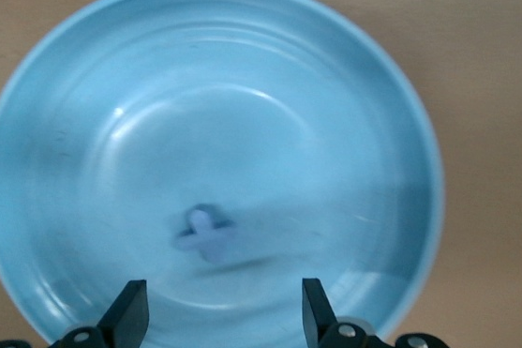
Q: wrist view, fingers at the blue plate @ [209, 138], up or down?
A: Up
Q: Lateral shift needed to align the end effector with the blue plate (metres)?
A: Left by 0.007 meters
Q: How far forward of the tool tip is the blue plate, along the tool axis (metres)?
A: 0.016 meters
